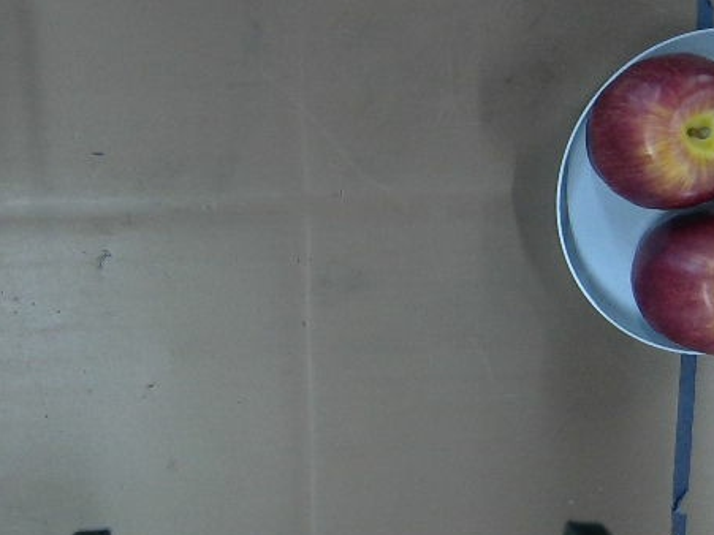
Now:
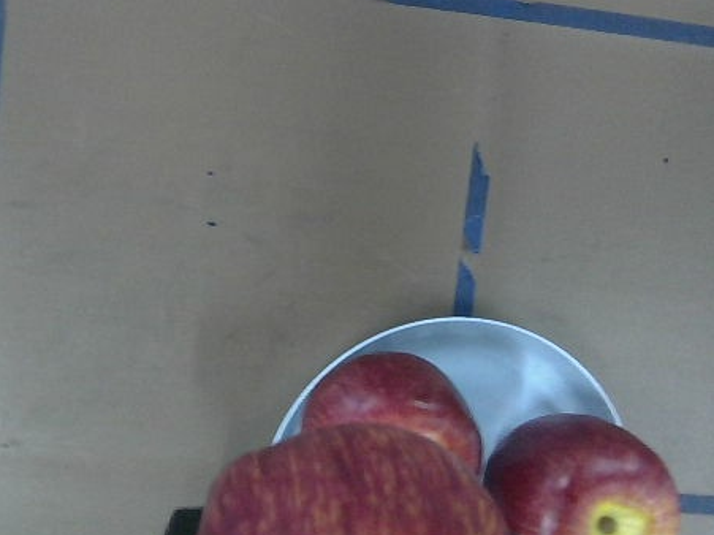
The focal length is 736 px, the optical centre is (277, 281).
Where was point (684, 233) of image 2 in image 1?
out of view
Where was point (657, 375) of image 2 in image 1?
out of view
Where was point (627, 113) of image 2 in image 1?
out of view
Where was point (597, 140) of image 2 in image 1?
out of view
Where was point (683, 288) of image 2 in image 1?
out of view
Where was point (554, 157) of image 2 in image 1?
out of view
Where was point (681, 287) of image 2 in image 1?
out of view
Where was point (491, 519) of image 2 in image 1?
on the gripper
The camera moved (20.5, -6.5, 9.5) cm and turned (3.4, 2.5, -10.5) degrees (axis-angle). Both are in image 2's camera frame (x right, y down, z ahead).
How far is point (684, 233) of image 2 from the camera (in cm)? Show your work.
In image 1: out of view, so can't triangulate
Depth ≈ 33.7 cm
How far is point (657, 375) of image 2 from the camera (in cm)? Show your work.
In image 1: out of view, so can't triangulate
Depth ≈ 34.3 cm
